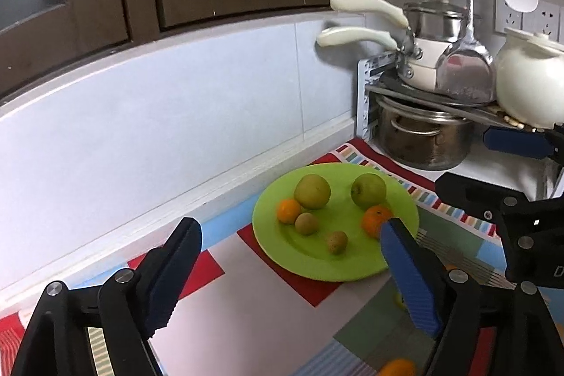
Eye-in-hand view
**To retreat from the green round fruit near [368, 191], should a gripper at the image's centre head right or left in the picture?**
Left.

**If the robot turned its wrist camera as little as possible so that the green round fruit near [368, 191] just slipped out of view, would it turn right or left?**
Left.

